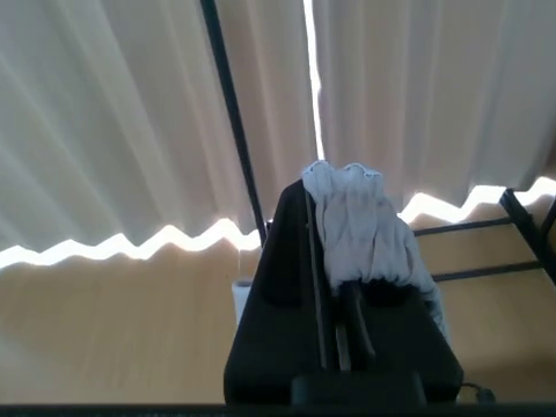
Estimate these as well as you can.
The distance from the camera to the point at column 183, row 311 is 1.088 m.
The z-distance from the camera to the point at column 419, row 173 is 1.098 m.
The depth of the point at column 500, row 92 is 0.917 m.
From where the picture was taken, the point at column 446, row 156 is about 1.048 m away.
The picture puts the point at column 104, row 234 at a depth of 1.229 m.
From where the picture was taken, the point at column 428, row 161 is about 1.071 m away.
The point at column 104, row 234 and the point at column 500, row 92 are 1.202 m apart.
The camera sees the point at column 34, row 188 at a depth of 1.078 m.
